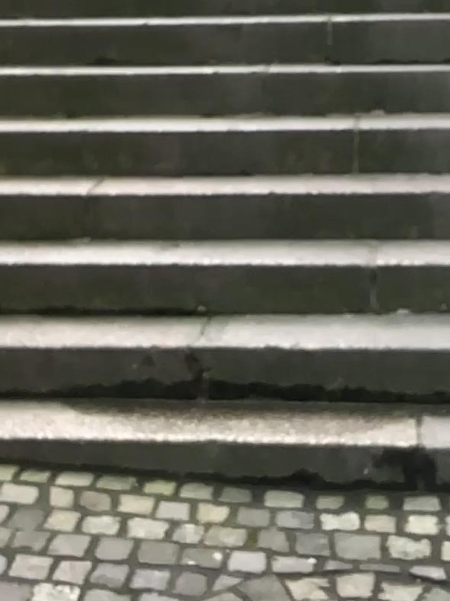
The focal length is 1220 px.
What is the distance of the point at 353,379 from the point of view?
3.33 meters

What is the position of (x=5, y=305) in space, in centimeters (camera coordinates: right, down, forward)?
(-65, 1, 367)

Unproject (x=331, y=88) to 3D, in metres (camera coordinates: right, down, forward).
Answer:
(0.39, -0.78, 4.48)

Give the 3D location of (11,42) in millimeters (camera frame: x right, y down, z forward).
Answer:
(-835, -1007, 4784)

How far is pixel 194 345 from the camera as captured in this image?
3.44m

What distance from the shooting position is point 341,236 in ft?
12.5

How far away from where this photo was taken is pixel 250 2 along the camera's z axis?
491 centimetres

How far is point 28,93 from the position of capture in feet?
14.9

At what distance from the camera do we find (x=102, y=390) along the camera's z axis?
11.1 feet

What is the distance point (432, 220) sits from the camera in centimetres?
384

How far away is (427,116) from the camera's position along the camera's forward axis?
429 cm

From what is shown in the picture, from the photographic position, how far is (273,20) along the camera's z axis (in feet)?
15.8
